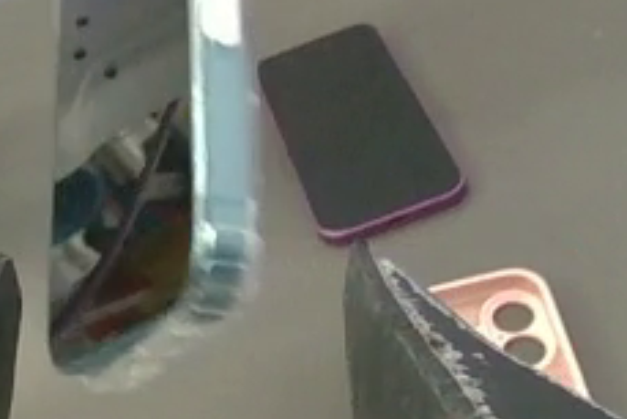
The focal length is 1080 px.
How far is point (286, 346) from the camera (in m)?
0.447
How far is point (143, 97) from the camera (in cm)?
18.5
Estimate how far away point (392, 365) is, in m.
0.111
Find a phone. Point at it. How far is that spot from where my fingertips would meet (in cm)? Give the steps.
Where the fingertips would meet: pixel (183, 278), depth ≈ 14.9 cm
Phone: pixel (370, 162), depth ≈ 50.6 cm
Ahead = object depth − fingertip depth = 50.6 − 14.9 = 35.7 cm
Right of the fingertips ≈ 7.9 cm
Down from the fingertips ≈ -0.6 cm
Total distance = √(ahead² + right² + down²) = √(35.7² + 7.9² + (-0.6)²) = 36.6 cm
